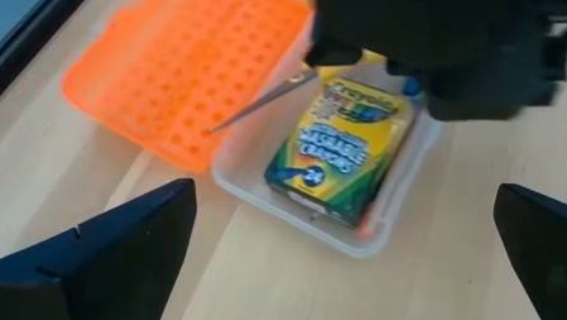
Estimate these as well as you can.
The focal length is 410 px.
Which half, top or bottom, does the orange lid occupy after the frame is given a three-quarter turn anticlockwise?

top

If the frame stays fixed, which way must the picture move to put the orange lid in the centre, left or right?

right

